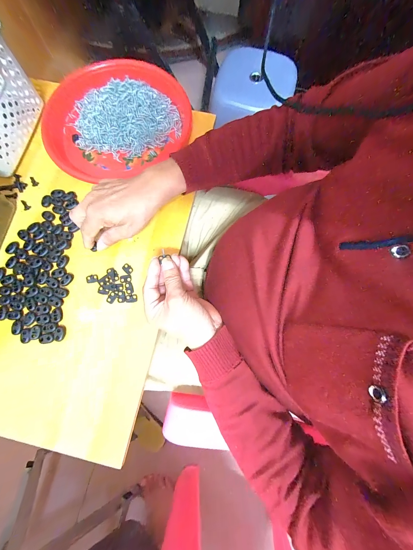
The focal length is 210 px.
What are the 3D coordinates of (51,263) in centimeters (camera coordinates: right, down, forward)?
(-24.8, -1.8, 33.0)

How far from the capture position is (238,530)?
591mm

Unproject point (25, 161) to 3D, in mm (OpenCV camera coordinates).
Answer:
(-323, -202, 369)

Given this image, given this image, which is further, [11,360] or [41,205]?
[41,205]

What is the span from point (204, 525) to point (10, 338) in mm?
717

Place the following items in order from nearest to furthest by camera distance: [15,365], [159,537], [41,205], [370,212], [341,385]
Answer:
[341,385] → [370,212] → [15,365] → [41,205] → [159,537]

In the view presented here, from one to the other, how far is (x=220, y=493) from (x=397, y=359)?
2.832ft

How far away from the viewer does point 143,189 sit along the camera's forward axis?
0.934 ft

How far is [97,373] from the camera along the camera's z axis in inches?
12.39

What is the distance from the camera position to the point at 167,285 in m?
0.272

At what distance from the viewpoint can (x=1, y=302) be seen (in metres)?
0.319

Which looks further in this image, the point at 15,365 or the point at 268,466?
the point at 15,365

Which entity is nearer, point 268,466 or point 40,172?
point 268,466

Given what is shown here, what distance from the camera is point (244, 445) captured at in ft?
0.790

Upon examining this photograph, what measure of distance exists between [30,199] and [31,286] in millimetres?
156

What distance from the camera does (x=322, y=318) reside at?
19.0 centimetres

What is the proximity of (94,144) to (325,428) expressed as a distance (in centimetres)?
51.4

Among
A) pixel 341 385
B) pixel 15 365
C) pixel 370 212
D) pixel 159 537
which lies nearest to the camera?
pixel 341 385

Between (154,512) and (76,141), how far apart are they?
3.216 ft

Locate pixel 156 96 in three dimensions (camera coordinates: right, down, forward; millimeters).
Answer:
(-93, -332, 385)

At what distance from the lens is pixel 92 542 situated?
509 mm

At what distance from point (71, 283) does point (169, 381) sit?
0.728 feet

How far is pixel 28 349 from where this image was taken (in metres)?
0.306
